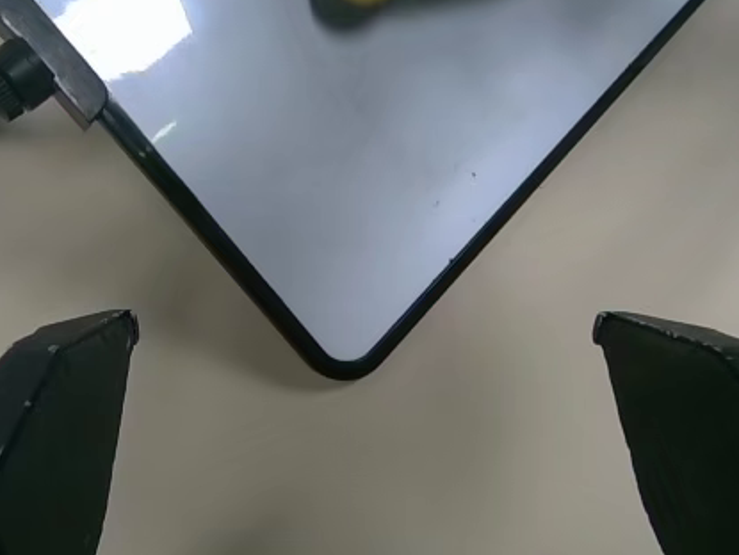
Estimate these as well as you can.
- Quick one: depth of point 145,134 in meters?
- about 0.148 m
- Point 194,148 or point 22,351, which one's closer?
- point 22,351
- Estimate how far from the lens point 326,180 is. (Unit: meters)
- about 0.169 m
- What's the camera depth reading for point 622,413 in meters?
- about 0.102 m
